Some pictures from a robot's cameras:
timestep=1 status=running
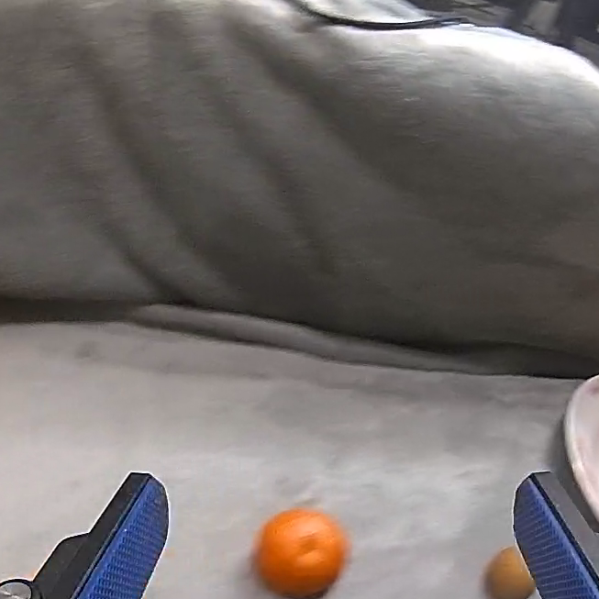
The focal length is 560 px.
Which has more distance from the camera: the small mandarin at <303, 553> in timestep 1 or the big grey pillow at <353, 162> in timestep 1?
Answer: Seen from the camera, of the big grey pillow at <353, 162> in timestep 1 and the small mandarin at <303, 553> in timestep 1 the further one is the big grey pillow.
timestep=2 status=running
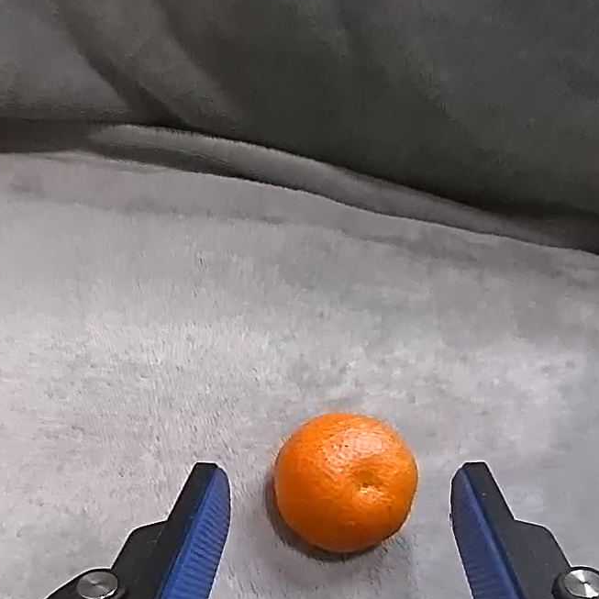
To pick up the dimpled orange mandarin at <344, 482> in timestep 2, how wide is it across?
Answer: The estimated width of the dimpled orange mandarin at <344, 482> in timestep 2 is 0.037 m.
